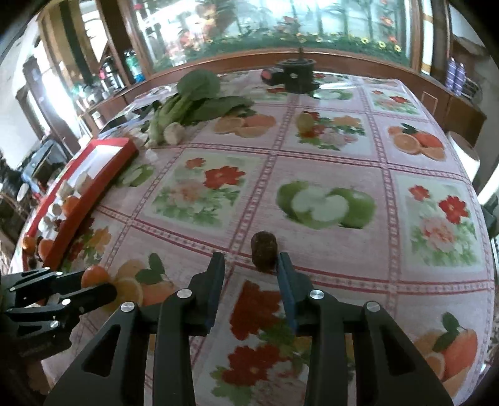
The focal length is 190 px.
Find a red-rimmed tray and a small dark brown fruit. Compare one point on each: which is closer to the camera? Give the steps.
Red-rimmed tray: at (103, 158), depth ≈ 29.2 cm
Small dark brown fruit: at (264, 243), depth ≈ 12.4 cm
Compare the depths: 12.4 < 29.2
Closer: small dark brown fruit
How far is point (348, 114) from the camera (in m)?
0.227
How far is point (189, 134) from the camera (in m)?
0.258
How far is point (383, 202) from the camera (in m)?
0.136
